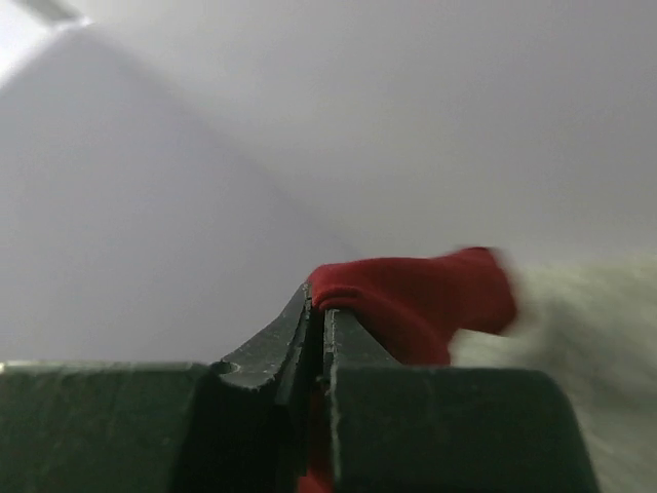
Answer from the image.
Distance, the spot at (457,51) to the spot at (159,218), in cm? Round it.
About 61 cm.

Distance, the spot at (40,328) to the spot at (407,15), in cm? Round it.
About 73 cm.

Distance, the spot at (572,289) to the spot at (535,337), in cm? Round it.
About 10 cm.

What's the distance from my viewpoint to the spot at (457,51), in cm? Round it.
It's 49 cm away.

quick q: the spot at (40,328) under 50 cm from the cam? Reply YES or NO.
NO

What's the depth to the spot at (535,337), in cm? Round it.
The depth is 64 cm.

